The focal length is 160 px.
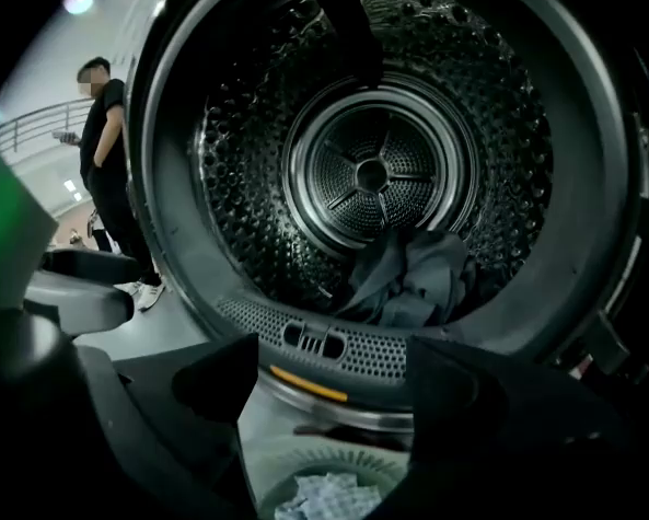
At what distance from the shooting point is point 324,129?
43.2 cm

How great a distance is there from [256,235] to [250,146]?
235 mm

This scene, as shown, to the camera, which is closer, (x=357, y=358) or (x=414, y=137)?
(x=357, y=358)

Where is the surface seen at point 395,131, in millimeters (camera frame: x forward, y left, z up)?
(367, -196, 358)

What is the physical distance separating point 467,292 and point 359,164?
436 millimetres

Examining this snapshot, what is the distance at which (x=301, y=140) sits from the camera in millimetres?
452

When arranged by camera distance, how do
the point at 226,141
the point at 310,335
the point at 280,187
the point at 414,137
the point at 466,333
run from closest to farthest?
the point at 466,333 < the point at 310,335 < the point at 226,141 < the point at 414,137 < the point at 280,187

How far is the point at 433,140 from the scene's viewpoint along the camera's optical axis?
13.05 inches

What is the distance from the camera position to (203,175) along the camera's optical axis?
269mm

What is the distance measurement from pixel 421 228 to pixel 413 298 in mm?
336

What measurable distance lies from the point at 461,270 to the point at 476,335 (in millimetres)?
129

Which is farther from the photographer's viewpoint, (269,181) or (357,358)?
(269,181)

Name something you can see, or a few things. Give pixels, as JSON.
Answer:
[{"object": "person", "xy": [107, 168]}, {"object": "checked cloth", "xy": [321, 505]}]

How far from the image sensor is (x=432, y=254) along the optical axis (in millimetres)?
219

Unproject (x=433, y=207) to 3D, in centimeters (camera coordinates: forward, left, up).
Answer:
(41.3, -31.8, 15.3)

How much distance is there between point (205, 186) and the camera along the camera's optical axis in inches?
11.08

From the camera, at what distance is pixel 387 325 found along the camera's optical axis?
19.9 cm

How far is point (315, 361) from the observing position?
0.165m
